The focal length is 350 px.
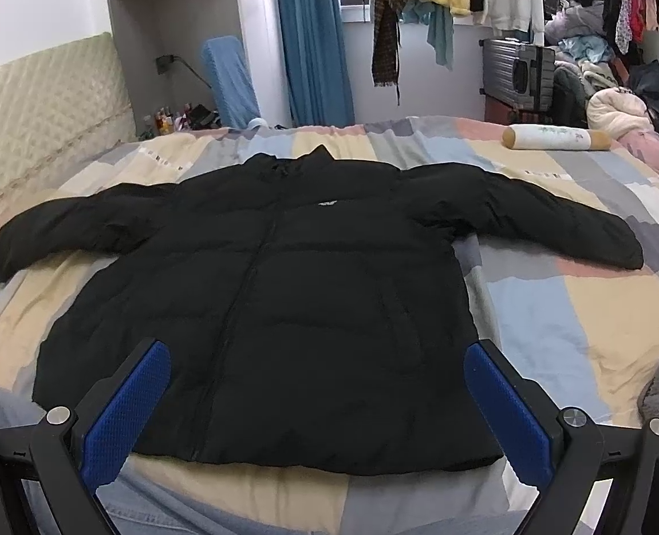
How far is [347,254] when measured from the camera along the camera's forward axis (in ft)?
1.68

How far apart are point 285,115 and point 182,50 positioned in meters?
0.89

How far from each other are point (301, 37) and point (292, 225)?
189.8 cm

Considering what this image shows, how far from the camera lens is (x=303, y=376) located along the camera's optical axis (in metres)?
0.34

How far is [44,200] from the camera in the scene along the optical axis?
0.68 m

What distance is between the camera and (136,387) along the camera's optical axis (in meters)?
0.08

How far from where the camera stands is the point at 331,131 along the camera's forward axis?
1036mm

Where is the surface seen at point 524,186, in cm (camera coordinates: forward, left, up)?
(54.6, -34.8, 13.6)

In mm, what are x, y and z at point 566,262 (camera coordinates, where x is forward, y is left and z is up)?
(492, -396, 0)

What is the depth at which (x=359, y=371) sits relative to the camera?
347 millimetres

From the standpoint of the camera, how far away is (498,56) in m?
1.70

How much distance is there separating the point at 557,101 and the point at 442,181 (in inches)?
66.18

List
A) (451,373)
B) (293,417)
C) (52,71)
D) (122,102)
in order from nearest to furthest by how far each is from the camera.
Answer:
(293,417)
(451,373)
(52,71)
(122,102)

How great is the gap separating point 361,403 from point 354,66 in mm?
2323

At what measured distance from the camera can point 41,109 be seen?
0.73 meters

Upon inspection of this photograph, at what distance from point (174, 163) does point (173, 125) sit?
56.8 centimetres

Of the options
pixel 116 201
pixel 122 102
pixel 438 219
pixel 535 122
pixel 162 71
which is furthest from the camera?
pixel 535 122

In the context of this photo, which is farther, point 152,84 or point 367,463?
point 152,84

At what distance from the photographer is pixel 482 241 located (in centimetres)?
54.8

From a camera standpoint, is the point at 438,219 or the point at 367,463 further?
the point at 438,219

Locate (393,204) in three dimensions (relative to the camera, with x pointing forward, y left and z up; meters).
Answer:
(0.607, -0.113, 0.110)

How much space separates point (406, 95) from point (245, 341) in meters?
2.31
